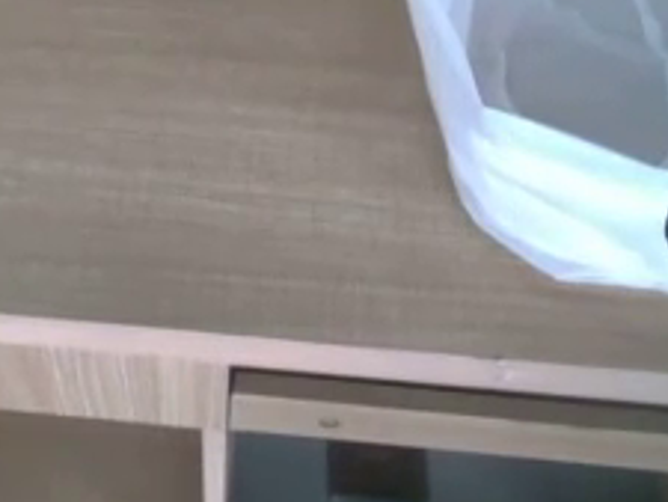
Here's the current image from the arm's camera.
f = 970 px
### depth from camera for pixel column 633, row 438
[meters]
I'd say 0.532m.

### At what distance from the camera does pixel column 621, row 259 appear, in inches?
Depth: 16.6in.

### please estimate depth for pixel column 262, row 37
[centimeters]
Approximately 51.3cm.

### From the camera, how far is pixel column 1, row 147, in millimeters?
It's 453mm away.

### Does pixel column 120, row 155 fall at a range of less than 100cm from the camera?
yes

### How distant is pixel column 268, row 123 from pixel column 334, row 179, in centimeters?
4.5cm

